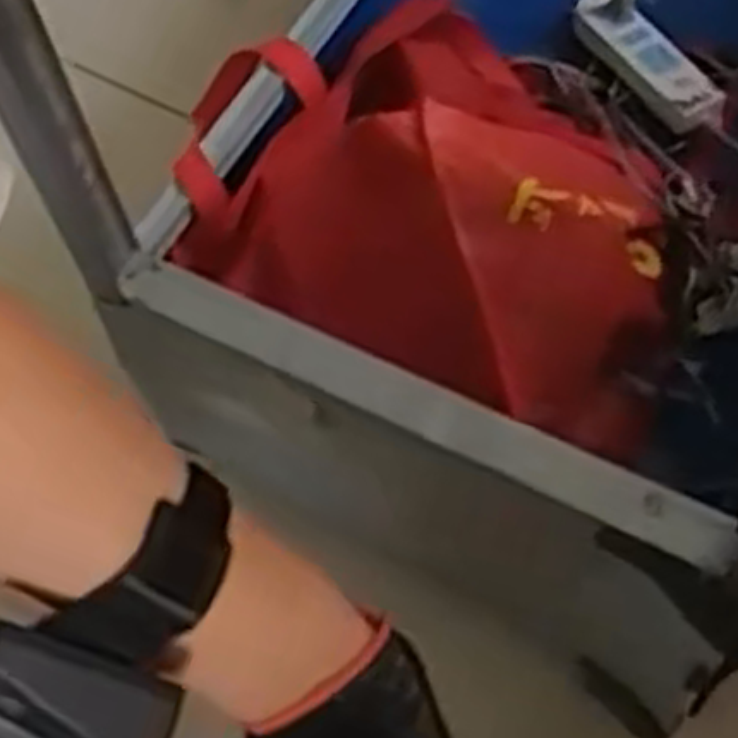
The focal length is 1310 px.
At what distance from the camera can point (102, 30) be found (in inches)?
59.53

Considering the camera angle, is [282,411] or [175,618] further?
[282,411]

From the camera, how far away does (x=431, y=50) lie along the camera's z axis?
1.090 m

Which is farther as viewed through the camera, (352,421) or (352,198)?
(352,198)

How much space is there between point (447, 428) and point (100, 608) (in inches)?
13.63

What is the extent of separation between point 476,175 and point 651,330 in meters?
0.189

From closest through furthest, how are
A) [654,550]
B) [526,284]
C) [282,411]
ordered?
[654,550], [282,411], [526,284]

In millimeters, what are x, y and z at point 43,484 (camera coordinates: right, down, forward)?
(-103, 36, 431)

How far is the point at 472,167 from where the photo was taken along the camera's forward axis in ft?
3.103

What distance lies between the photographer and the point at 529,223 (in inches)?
36.73

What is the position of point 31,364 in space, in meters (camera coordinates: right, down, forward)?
(-0.104, -0.002, 0.414)

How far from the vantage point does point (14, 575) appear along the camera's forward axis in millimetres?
447

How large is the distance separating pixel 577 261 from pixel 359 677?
50.5 cm

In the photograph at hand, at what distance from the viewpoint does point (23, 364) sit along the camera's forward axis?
41.3cm

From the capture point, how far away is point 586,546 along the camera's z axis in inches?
30.87

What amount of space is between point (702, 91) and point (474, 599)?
1.622 ft

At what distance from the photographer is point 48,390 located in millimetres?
419

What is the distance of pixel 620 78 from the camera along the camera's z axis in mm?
1185

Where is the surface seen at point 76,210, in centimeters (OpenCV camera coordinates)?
(-16.3, -8.9, 73.6)

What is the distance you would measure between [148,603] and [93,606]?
0.018 m

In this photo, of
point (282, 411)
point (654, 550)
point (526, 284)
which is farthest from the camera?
point (526, 284)

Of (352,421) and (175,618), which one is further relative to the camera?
(352,421)

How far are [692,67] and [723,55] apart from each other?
0.088 meters
